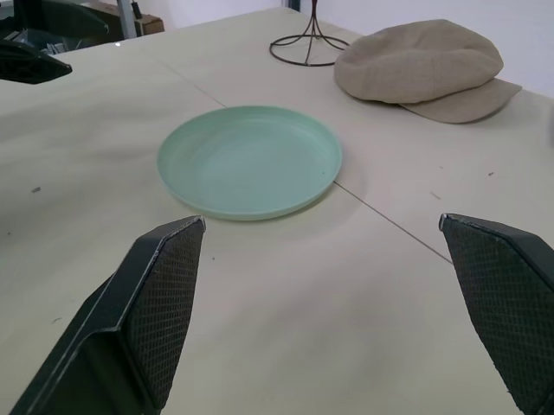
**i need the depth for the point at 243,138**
about 42.0 centimetres

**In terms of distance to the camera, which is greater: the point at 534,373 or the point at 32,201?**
the point at 32,201

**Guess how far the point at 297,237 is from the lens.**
about 30.6 centimetres

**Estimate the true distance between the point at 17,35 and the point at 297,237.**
about 30.8 centimetres

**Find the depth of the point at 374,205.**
about 33.7 centimetres

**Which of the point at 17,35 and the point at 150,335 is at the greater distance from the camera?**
the point at 17,35

